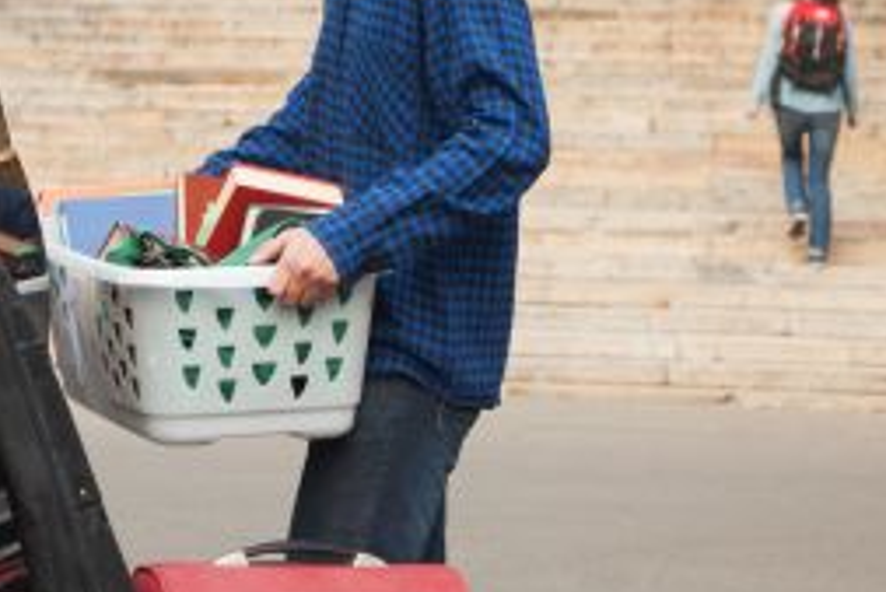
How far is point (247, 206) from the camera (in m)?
4.02
